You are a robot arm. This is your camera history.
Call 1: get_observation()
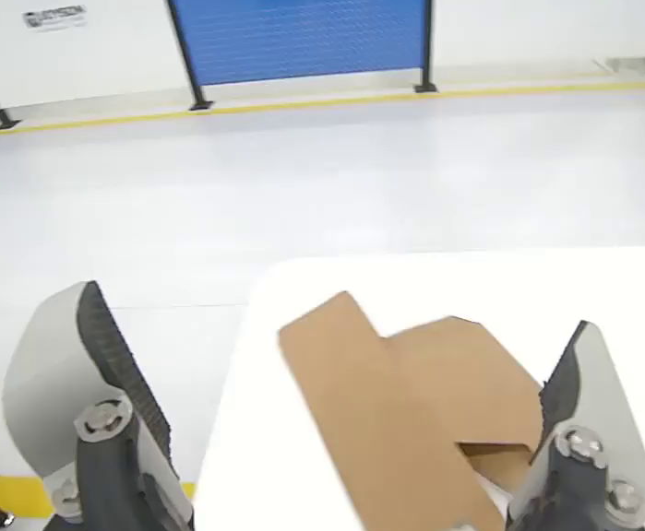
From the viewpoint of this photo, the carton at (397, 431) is 1.1 feet away.
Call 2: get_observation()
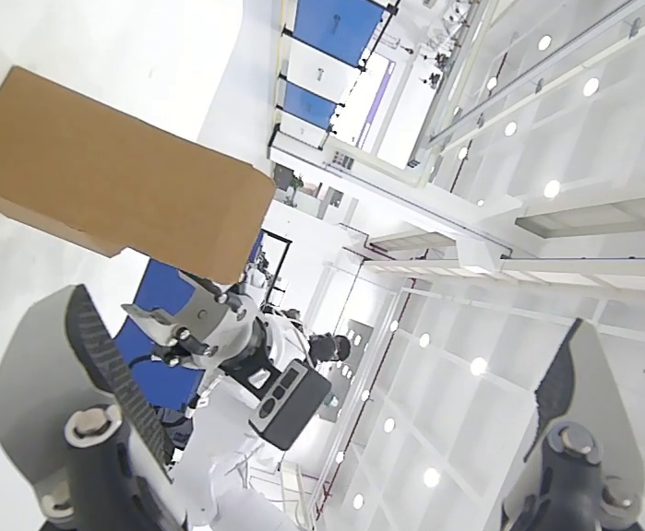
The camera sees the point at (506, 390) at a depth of 28.0 feet.
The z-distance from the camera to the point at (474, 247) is 28.7 feet.
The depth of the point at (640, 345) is 24.8 feet.
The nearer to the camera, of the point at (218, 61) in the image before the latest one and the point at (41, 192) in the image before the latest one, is the point at (41, 192) in the image before the latest one.
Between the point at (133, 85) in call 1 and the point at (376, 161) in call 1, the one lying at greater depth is the point at (133, 85) in call 1.
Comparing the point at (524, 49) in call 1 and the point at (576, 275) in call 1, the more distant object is the point at (524, 49) in call 1.
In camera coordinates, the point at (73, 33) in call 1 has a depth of 8.4 feet.
